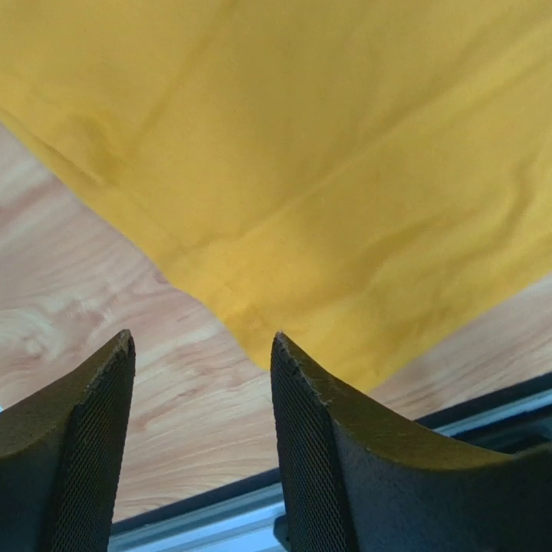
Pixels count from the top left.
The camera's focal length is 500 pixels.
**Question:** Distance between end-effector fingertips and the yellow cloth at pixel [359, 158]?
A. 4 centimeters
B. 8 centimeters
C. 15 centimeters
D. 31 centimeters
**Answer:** C

